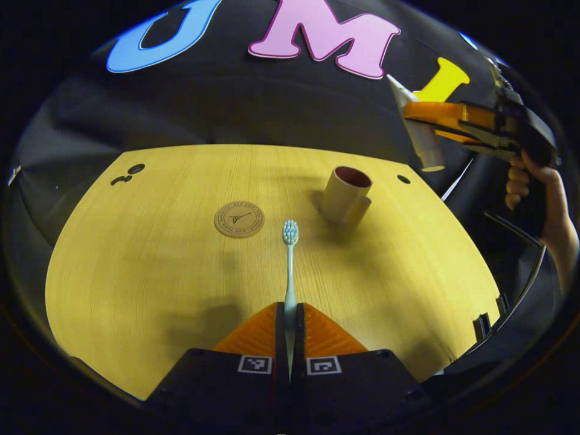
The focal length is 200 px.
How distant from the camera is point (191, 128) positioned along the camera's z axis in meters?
0.44

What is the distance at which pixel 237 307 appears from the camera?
0.22 meters

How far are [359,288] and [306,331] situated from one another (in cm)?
19.7

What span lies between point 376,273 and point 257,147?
49.7cm

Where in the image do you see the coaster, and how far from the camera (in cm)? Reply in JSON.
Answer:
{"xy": [238, 219], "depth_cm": 33.3}

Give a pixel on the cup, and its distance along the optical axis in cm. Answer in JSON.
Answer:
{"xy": [347, 194], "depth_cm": 31.3}

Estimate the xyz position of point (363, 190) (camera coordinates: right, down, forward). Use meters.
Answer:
(0.122, -0.051, 0.302)

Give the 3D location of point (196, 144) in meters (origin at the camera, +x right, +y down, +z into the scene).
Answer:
(-0.280, -0.250, 0.497)

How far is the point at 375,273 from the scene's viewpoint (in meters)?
0.28

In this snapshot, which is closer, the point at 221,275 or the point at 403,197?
the point at 221,275

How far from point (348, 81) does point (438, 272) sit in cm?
55.6

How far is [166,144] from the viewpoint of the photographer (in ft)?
1.51

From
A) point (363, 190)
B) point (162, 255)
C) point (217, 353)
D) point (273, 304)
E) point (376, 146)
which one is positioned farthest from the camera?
point (376, 146)

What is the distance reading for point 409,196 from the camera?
50.9 cm

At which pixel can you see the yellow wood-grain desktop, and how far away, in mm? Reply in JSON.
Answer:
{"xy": [147, 271], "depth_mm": 220}

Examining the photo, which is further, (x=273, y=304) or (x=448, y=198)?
(x=448, y=198)

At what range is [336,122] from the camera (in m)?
0.49

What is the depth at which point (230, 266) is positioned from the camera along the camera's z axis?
26.3 centimetres

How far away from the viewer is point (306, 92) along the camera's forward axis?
1.332 ft

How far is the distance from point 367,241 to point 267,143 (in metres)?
0.43
